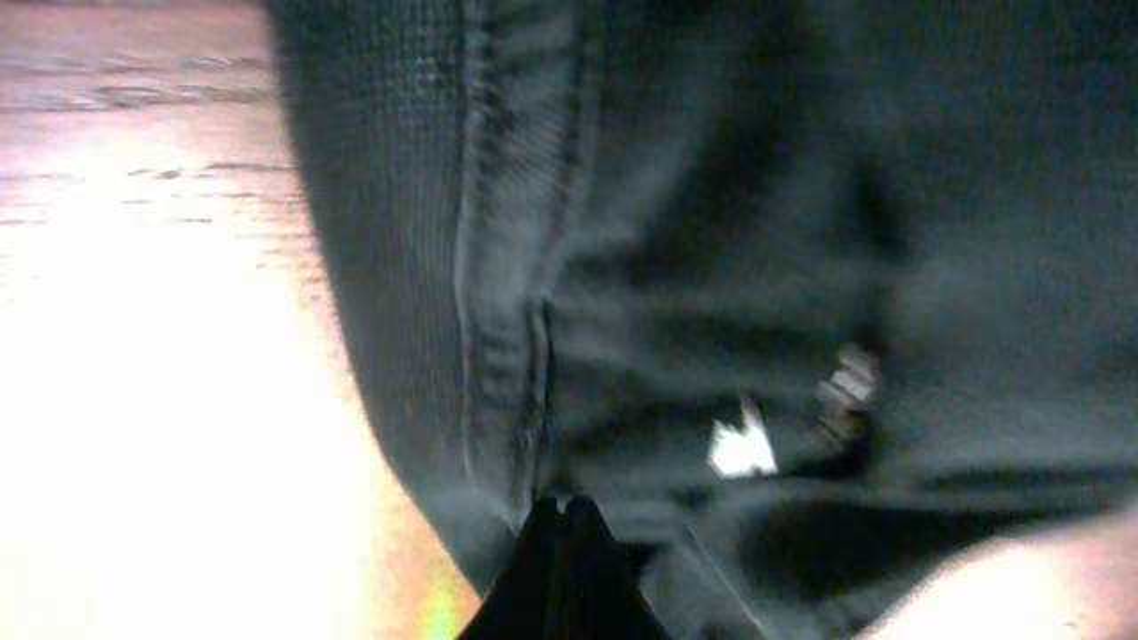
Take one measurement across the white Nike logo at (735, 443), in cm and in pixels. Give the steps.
True size ≈ 1.2 cm
Edges: (710, 452), (766, 433)
Size in pixels = √((766 - 710)² + (452 - 433)²) = 59 px
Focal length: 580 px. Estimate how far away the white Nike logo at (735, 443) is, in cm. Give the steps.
Depth = focal length × true size / size in pixels = 580 × 1.2 / 59 = 11.8 cm
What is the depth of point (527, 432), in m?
0.115
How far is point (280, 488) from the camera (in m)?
0.132
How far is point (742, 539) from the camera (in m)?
0.142
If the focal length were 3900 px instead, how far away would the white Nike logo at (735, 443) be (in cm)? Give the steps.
Depth = focal length × true size / size in pixels = 3900 × 1.2 / 59 = 79.3 cm
